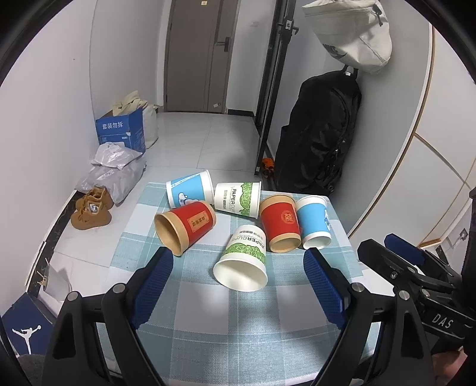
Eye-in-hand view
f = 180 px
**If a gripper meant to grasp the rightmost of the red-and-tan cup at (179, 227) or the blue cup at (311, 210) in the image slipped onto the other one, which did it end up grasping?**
the red-and-tan cup

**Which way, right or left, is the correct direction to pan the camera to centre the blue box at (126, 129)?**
left

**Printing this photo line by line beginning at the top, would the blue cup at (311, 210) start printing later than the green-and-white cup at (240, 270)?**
no

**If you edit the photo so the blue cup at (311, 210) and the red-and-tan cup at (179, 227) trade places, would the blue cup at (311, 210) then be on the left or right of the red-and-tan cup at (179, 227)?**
left

